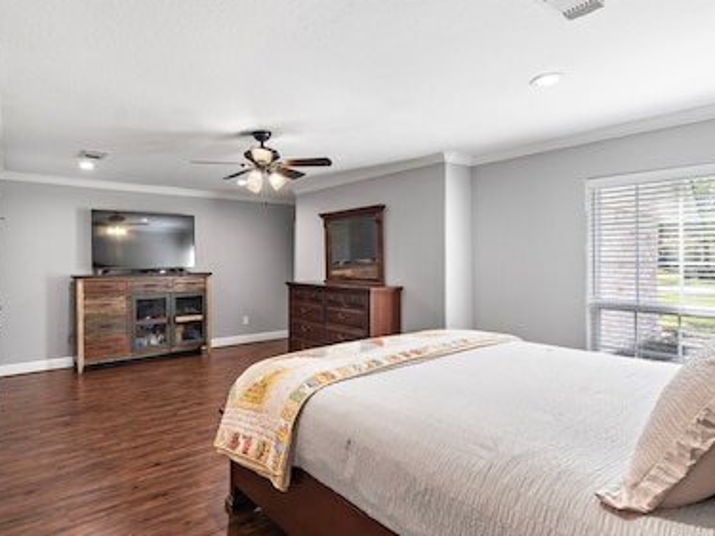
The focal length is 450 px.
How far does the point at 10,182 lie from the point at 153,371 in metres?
2.82

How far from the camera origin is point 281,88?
108 inches

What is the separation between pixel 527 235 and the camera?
4.42 metres

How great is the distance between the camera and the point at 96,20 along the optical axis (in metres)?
1.89

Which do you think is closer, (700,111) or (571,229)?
(700,111)

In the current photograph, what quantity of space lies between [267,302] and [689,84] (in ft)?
19.8

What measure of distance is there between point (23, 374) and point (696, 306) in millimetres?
6654

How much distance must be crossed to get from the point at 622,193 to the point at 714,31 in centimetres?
179

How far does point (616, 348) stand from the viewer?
3.95m

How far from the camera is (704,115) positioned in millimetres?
3327

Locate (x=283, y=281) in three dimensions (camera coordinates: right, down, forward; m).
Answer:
(-1.32, 0.22, 7.69)

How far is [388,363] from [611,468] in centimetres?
125

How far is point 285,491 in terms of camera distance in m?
2.04

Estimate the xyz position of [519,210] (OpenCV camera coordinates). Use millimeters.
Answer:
(1555, -568, 4473)

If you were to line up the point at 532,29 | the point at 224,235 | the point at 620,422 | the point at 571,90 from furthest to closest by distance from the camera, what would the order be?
the point at 224,235
the point at 571,90
the point at 532,29
the point at 620,422

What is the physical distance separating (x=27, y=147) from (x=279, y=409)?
3754 millimetres

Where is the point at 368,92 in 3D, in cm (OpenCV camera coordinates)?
(6, -113, 287)

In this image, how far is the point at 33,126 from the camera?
3348 mm

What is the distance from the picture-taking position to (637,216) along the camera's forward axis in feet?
12.3

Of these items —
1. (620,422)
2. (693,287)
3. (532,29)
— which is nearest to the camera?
(620,422)

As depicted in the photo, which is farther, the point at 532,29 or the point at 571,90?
the point at 571,90

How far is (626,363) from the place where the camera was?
2.65 meters

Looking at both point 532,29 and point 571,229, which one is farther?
point 571,229
